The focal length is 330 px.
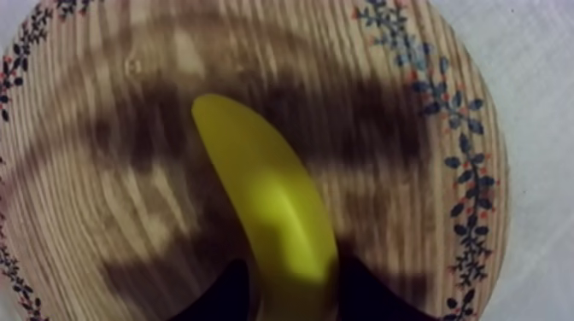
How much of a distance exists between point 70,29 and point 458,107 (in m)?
0.204

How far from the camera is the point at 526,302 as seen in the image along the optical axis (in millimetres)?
161

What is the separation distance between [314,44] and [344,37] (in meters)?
0.014

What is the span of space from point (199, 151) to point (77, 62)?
0.085 metres

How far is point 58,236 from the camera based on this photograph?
0.161 m

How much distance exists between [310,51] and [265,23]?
25 mm

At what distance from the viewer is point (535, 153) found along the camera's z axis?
5.79 inches

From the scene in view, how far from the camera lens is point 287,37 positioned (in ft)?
0.465

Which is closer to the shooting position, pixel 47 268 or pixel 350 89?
pixel 350 89

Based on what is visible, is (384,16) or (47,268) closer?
(384,16)

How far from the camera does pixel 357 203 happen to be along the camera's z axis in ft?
0.494

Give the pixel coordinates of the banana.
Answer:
(269, 201)

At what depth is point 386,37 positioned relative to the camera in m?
0.138

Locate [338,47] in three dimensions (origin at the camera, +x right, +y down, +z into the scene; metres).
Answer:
(0.023, -0.052, 0.140)

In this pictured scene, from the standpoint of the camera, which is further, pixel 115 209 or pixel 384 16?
pixel 115 209

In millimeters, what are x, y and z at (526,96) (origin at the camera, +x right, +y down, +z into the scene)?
(131, -37, 142)

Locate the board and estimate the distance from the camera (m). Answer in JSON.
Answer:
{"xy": [102, 171], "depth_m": 0.153}

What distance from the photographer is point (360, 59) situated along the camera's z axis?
14.0cm

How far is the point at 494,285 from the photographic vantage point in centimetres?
15.4
